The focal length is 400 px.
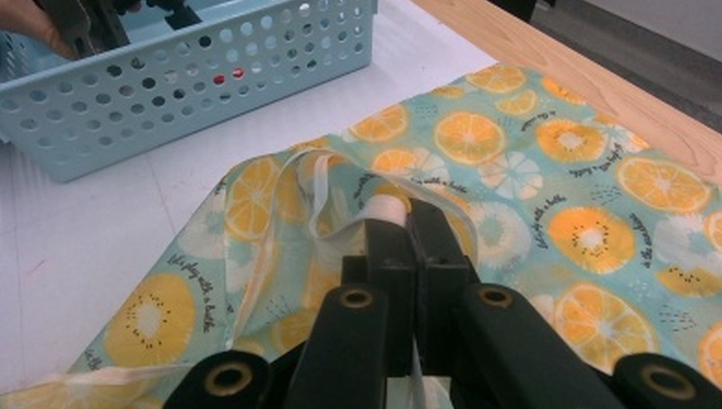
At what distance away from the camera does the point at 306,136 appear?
1.020 feet

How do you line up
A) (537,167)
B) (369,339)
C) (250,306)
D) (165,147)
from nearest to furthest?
(369,339)
(250,306)
(537,167)
(165,147)

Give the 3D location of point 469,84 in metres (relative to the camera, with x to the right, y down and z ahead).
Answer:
(0.088, -0.097, 0.326)

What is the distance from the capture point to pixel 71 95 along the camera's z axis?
24.9 centimetres

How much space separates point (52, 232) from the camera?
0.27m

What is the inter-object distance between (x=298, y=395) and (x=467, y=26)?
45.4 cm

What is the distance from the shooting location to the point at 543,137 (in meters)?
0.29

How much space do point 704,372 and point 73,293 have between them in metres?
0.34

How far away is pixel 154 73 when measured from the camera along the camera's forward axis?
0.27 m

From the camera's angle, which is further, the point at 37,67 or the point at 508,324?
the point at 37,67

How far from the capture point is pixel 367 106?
329 mm

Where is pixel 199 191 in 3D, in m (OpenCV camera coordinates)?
(-0.113, -0.009, 0.282)

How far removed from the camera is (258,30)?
0.28 metres

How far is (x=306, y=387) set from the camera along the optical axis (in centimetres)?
5.1

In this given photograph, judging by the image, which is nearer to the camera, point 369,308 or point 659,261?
point 369,308

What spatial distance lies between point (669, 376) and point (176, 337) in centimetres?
19.7

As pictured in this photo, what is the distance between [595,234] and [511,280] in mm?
62

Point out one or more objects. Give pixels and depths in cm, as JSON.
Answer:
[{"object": "bag", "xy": [545, 174], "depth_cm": 26.9}, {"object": "basket", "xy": [202, 80], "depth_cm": 28.7}]
